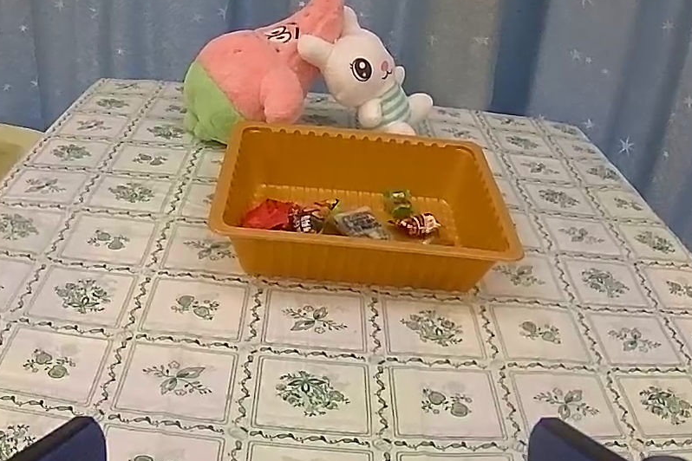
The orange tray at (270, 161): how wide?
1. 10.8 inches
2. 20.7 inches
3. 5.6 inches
1. 10.8 inches
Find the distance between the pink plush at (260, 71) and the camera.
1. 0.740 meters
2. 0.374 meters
1. 0.740 meters
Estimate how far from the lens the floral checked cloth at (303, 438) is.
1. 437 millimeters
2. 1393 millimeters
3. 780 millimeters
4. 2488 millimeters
1. 437 millimeters
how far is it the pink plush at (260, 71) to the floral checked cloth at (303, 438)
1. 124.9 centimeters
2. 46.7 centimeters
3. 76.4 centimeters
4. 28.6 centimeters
2. 46.7 centimeters
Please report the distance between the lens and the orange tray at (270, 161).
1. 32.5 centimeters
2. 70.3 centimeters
2. 70.3 centimeters
